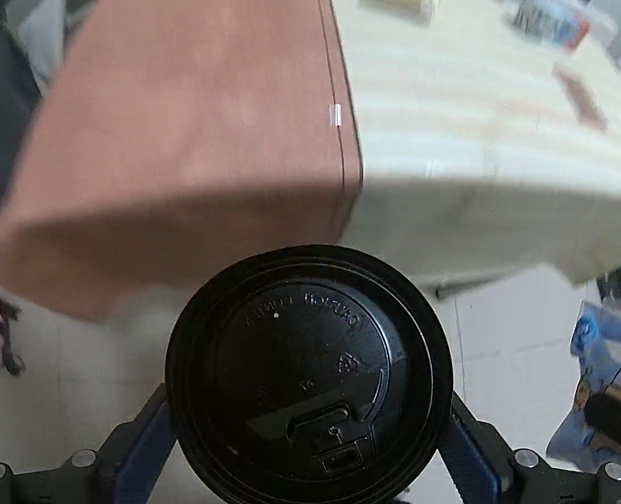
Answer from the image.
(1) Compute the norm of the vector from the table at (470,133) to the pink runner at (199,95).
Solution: 7 inches
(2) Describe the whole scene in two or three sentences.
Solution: A round black lid with raised lettering is held close to the camera at the bottom of the view. Behind it is a covered surface, with pinkish cloth on the left and a pale striped covering on the right, where a few small items sit. Light floor tiles show below, and a blue patterned item is at the right edge.
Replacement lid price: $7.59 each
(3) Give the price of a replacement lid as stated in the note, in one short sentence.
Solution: A replacement lid costs $7.59.
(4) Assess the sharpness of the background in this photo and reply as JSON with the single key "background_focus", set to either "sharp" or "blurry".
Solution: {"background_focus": "blurry"}
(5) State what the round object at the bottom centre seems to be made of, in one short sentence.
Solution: It seems to be made of black plastic.
